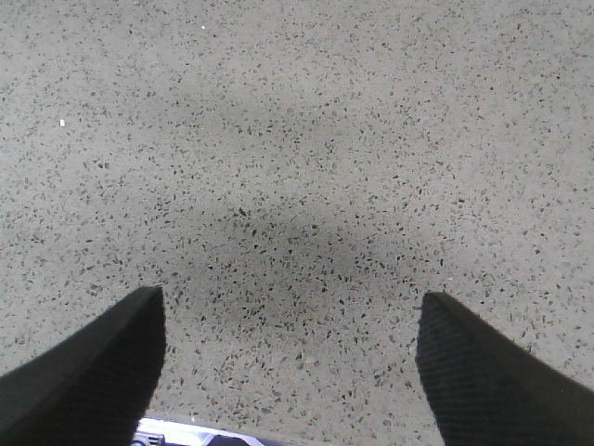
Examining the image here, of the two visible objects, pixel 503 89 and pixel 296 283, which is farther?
pixel 503 89

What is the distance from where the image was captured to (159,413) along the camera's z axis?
21.7cm

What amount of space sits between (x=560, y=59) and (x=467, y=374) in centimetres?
25.8

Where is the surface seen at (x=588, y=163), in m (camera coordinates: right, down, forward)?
(0.164, -0.027, 0.256)

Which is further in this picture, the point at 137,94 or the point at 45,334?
the point at 137,94

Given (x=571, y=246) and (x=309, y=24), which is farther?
(x=309, y=24)

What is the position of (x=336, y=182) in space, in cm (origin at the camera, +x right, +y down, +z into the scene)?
(2.4, -1.6, 25.3)

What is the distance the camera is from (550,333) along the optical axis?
0.738 ft

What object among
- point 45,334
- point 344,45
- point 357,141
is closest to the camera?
point 45,334

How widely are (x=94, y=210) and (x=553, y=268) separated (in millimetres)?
244

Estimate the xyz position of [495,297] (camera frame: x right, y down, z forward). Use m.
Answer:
(0.101, 0.043, 0.231)

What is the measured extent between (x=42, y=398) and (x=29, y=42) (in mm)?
290

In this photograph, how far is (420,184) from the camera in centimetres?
25.2

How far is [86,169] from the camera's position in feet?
0.849

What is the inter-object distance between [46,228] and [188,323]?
0.095 m

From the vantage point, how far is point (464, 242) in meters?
0.241

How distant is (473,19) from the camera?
0.289 metres

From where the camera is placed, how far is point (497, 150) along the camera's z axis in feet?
0.849

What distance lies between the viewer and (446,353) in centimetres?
10.0

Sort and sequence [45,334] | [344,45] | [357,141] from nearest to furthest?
[45,334], [357,141], [344,45]

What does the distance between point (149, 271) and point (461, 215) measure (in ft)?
0.550

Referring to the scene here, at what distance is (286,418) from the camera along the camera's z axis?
21.5 cm

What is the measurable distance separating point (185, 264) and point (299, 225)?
0.208 feet
